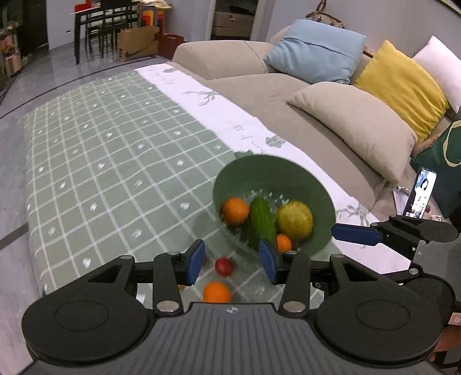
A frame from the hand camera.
Q1. Cutting a strip off one side of this photo to lose the orange at (217, 292) but keep the yellow-green round fruit at (294, 221), which side should I cut, right or left?
A1. left

Q2. Measuring distance in pixels from the image's bottom edge, which of the yellow-green round fruit at (294, 221) or the orange at (217, 292) is closer?
A2. the orange

Q3. If the orange at (217, 292) is going to bump into the yellow-green round fruit at (294, 221) by moving sideways, it has to move which way in the picture, right or left?
A3. right

Q4. If the photo is cropped starting at the upper edge, would the orange at (217, 292) be removed before the cucumber?
A4. no

Q5. Would the yellow-green round fruit at (294, 221) fit inside a box that only just holds the small red fruit at (224, 266)?
A5. no

